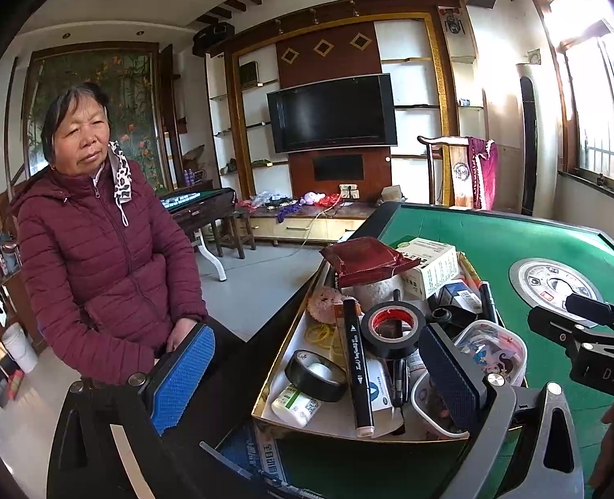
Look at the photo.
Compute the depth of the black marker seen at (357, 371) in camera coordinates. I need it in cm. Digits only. 16.7
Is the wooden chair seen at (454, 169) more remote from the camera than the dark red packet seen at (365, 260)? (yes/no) Yes
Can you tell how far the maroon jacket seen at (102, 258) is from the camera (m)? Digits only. 0.349
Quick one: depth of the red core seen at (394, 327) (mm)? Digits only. 215
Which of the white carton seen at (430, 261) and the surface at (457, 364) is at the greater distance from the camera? white carton seen at (430, 261)
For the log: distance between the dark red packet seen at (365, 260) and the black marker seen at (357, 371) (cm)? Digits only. 12.0
